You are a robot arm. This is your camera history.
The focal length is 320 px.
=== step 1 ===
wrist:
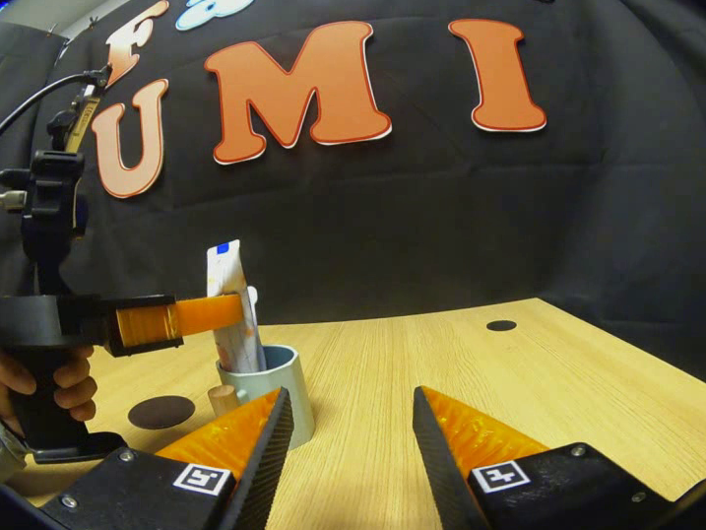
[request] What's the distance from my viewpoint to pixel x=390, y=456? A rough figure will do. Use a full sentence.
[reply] Seen from the camera, pixel x=390, y=456 lies at a depth of 201 mm.
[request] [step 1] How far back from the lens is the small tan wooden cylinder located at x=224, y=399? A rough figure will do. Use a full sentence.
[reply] The small tan wooden cylinder located at x=224, y=399 is at a depth of 177 mm.
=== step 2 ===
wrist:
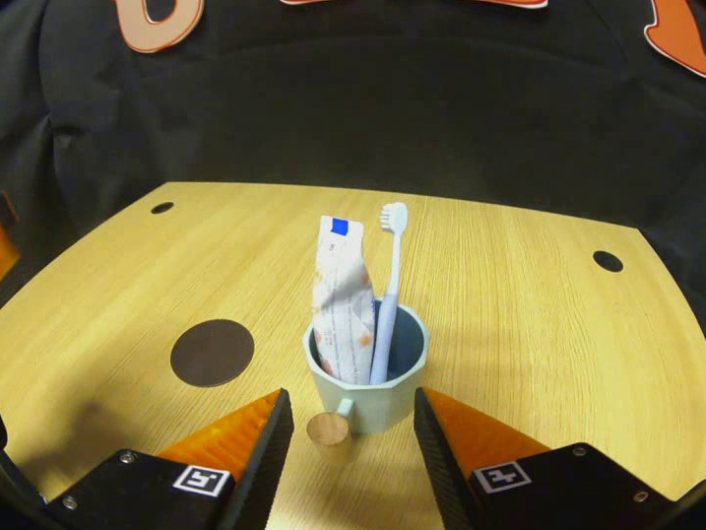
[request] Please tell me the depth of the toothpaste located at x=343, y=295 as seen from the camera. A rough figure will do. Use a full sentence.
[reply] From the lens, the toothpaste located at x=343, y=295 is about 158 mm away.
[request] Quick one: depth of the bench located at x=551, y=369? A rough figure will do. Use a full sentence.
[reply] Looking through the camera, the bench located at x=551, y=369 is about 226 mm away.
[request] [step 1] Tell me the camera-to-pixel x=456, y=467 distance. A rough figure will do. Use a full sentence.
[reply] Pixel x=456, y=467 has a depth from the camera of 76 mm.
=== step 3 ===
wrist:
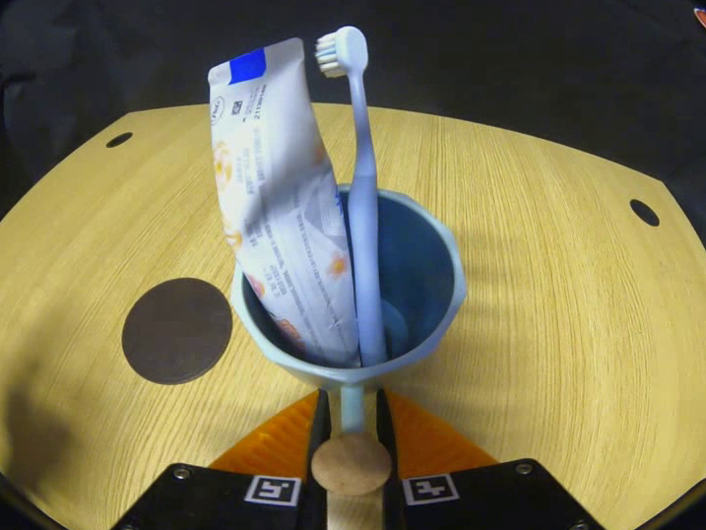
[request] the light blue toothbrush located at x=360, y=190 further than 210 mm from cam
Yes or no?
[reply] No.
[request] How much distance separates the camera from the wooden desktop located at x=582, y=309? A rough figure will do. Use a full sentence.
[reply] The distance from the camera to the wooden desktop located at x=582, y=309 is 201 mm.
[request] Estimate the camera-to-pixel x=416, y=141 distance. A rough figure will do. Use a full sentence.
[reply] Pixel x=416, y=141 appears at a camera distance of 346 mm.
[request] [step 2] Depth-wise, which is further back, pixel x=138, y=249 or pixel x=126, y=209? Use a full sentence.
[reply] Comparing how far pixel x=138, y=249 and pixel x=126, y=209 are from the camera, the farther is pixel x=126, y=209.
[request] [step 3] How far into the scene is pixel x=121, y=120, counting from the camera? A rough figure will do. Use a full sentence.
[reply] Relative to the camera, pixel x=121, y=120 sits at a depth of 456 mm.
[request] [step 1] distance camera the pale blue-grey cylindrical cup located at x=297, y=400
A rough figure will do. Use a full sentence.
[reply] The estimated depth of the pale blue-grey cylindrical cup located at x=297, y=400 from the camera is 235 mm.
